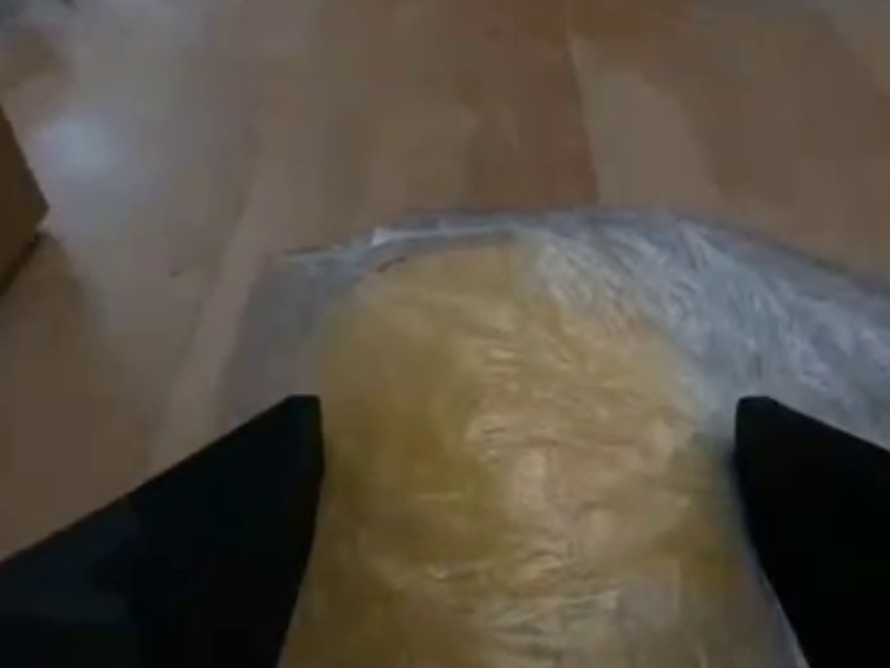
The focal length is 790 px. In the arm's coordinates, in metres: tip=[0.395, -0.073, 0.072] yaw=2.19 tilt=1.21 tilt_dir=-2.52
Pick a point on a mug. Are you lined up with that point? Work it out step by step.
Mug: pixel (517, 485)
Going straight down, the gripper lands at: (525, 432)
Offset right in the picture ≈ -0.002 m
Offset up in the picture ≈ -0.011 m
Picture right, in the arm's axes = (cos(yaw), sin(yaw)) = (cos(2.19), sin(2.19)) = (-0.580, 0.814)
Picture up, in the arm's axes = (-sin(yaw), cos(yaw)) = (-0.814, -0.580)
Move = offset right · picture right + offset up · picture up = -0.002 · (-0.580, 0.814) + (-0.011) · (-0.814, -0.580) = (0.010, 0.005) m
Target = tip + move = (0.395, -0.073) + (0.010, 0.005) = (0.405, -0.068) m
Distance to move = √(0.010² + 0.005²) = 0.011 m
Lined up (within 0.02 m)? 0.011 < 0.02, so yes
